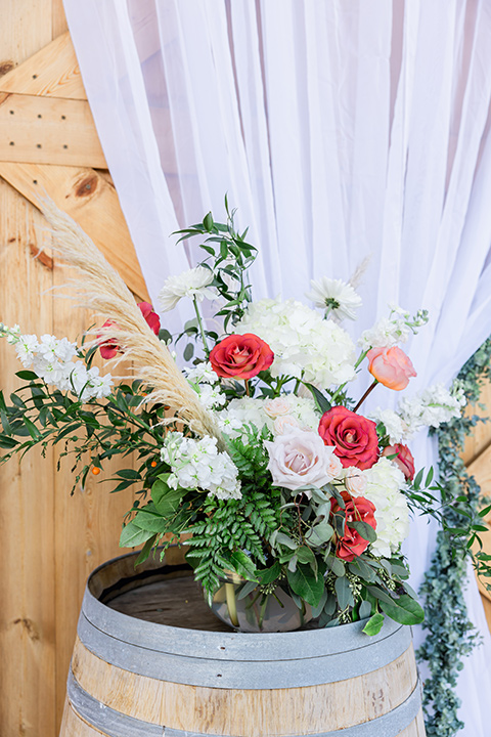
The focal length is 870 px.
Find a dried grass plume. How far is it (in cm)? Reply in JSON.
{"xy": [127, 320], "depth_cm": 135.8}
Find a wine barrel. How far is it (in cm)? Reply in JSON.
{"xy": [226, 666], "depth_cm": 142.4}
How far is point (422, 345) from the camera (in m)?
2.068
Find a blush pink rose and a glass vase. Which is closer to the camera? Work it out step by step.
Blush pink rose: at (300, 460), depth ≈ 139.2 cm
Glass vase: at (258, 607), depth ≈ 157.1 cm
Comparison: 139.2 < 157.1
Closer: blush pink rose
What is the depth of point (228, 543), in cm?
145.4
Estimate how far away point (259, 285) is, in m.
2.016
